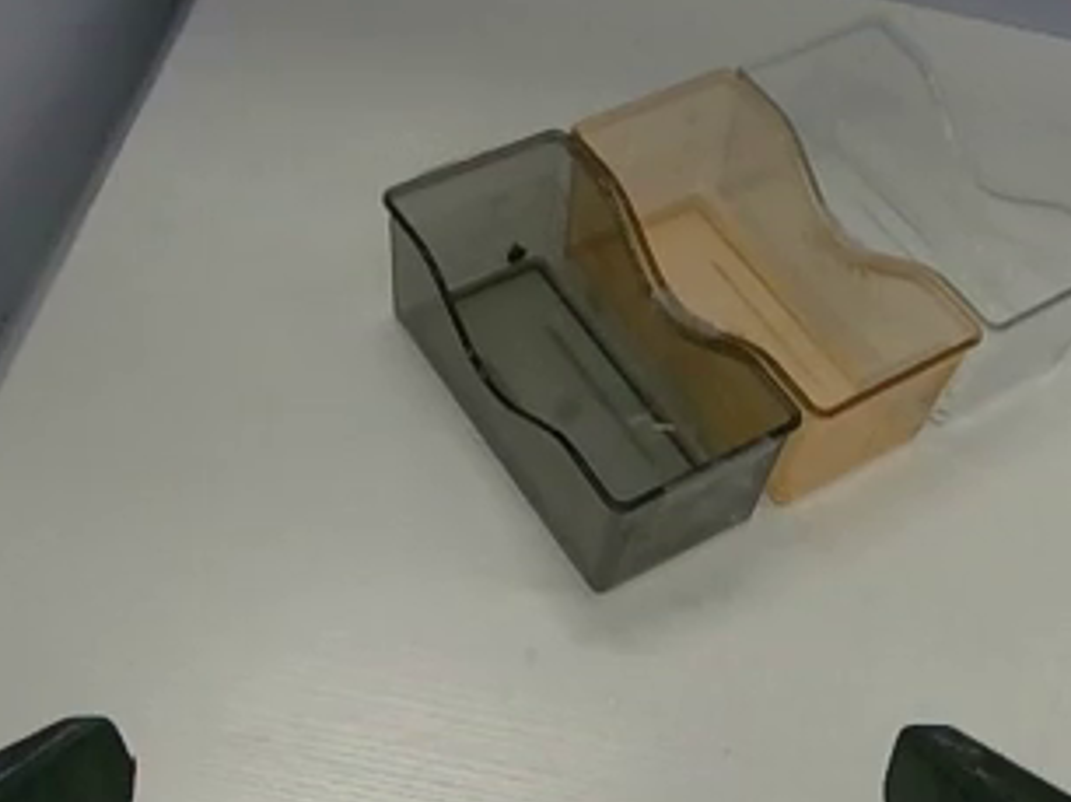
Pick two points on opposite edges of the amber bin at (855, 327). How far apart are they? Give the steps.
Physical span ≈ 16.5 cm
Edges: (696, 77), (894, 448)
Span in pixels = sqrt((894 - 696)^2 + (448 - 77)^2) = 421 px
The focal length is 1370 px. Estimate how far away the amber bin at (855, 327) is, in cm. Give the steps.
Distance from the camera = focal length * physical span / span in pixels = 1370 * 16.5 / 421 = 53.7 cm
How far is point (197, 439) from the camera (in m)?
0.514
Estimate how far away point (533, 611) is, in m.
0.491
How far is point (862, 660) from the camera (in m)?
0.493
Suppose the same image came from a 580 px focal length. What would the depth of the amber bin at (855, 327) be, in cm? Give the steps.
Distance from the camera = focal length * physical span / span in pixels = 580 * 16.5 / 421 = 22.7 cm
